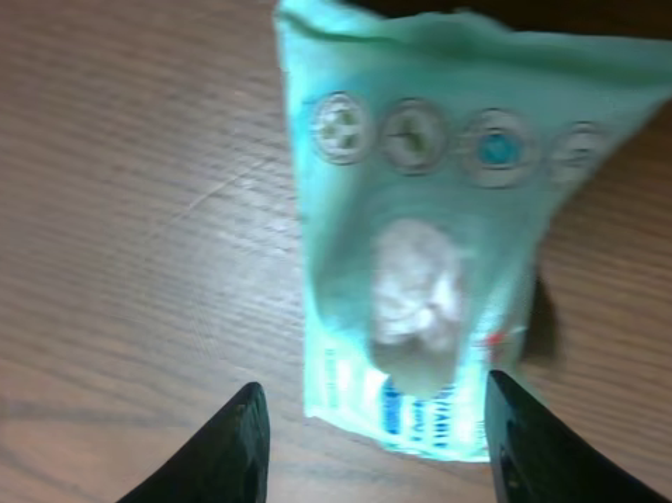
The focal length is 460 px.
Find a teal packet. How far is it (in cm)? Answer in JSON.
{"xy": [461, 117], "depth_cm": 9.1}
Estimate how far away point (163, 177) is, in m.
0.131
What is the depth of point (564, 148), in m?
0.094
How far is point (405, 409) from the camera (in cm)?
11.8
